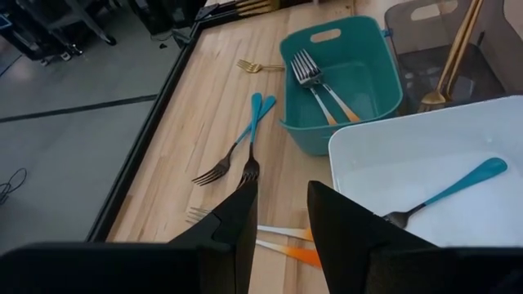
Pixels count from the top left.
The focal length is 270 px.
Prompt: Would you say the end effector should go up or down, in its camera view, to point directly at the teal tray at (351,56)?
Response: In the wrist camera image, pointing straight at the teal tray at (351,56) requires the gripper to move up.

Prompt: Is the white tray at (402,156) left or right of the gripper, and by how much in centimeters?
Response: The sideways correction needed to align the end effector with the white tray at (402,156) is 15.6 cm to the right.

Prompt: Compute the distance along the gripper's forward axis from the finger tips to the teal tray at (351,56). Answer in centimeters.
Response: Ignoring sideways offset, the teal tray at (351,56) is ahead of the fingertips along the tool axis by 37.0 cm.

Prompt: Is the teal tray at (351,56) rightward of where the gripper currently is?
Response: Yes.

Prompt: Estimate how much forward motion is left before the fingertips draw level with the white tray at (402,156). Answer in centimeters.
Response: The gripper's remaining advance to be level with the white tray at (402,156) is 19.8 cm.

